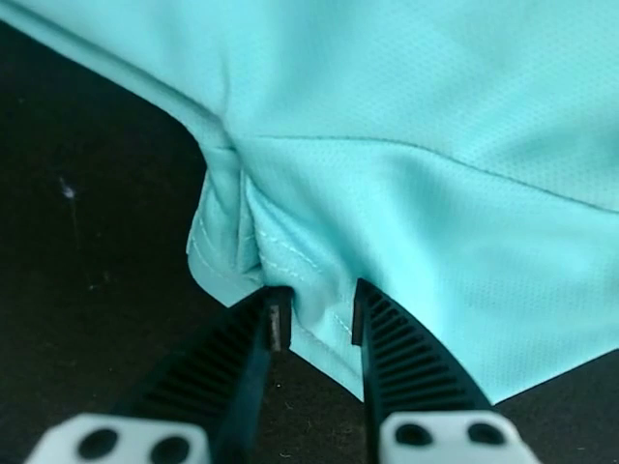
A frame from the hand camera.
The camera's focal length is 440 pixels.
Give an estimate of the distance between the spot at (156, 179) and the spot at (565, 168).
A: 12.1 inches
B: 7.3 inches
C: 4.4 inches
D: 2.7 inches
C: 4.4 inches
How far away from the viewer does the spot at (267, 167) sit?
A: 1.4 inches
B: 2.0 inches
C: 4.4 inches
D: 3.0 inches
C: 4.4 inches
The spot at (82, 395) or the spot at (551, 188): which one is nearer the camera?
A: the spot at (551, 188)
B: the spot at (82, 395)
A: the spot at (551, 188)
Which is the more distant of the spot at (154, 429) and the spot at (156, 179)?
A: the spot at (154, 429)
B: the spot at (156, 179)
B: the spot at (156, 179)
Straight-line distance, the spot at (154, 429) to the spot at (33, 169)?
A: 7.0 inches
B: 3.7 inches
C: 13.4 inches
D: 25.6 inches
B: 3.7 inches
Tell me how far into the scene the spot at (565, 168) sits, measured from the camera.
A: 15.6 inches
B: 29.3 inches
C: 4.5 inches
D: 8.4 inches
C: 4.5 inches
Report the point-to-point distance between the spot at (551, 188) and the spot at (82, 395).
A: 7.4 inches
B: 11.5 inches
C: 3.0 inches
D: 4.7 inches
A: 7.4 inches
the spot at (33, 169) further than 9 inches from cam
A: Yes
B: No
B: No
